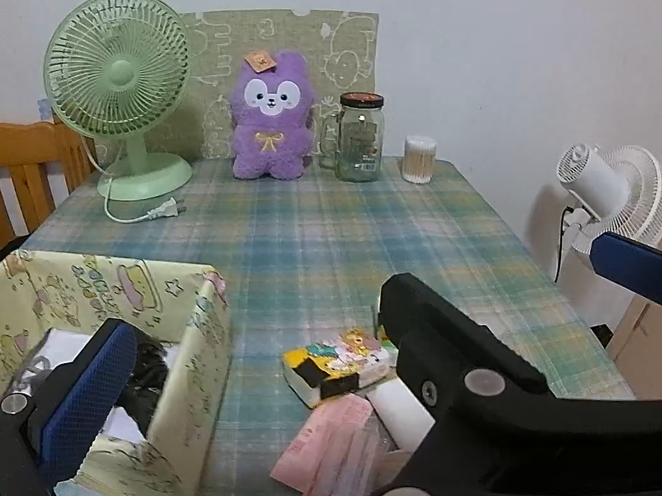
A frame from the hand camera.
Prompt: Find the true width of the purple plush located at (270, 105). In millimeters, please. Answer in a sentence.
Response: The purple plush located at (270, 105) has a width of 127 millimeters.

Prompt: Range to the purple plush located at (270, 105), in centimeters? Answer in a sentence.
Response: The camera is separated from the purple plush located at (270, 105) by 61.0 centimeters.

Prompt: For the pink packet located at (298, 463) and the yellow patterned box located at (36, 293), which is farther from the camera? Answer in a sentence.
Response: Of the pair the pink packet located at (298, 463) and the yellow patterned box located at (36, 293), the one farther out is the yellow patterned box.

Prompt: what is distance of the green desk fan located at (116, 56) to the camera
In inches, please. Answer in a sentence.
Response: In camera coordinates, the green desk fan located at (116, 56) has a depth of 17.6 inches.

